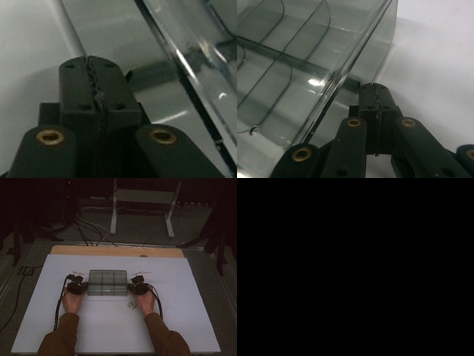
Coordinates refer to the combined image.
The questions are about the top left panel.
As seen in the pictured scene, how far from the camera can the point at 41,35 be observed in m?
0.11

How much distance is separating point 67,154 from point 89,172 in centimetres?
1.5

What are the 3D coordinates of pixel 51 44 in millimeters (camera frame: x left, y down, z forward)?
(21, -14, 102)

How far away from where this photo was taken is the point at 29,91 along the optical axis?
0.335 feet

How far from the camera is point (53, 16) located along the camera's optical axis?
0.11 metres

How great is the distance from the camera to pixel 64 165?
0.06 meters

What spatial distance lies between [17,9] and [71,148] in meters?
0.07

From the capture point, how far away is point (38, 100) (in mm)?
97

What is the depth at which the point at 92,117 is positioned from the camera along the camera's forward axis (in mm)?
75

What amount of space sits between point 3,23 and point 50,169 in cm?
7.3

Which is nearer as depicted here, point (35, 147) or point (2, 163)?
point (35, 147)

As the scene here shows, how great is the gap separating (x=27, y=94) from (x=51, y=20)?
1.04 inches

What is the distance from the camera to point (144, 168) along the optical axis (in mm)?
70

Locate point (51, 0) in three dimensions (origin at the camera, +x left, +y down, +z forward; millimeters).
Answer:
(24, -31, 114)

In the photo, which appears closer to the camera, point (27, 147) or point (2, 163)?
point (27, 147)

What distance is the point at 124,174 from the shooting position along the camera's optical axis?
0.267 ft

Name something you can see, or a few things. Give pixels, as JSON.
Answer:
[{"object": "box", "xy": [220, 6]}]
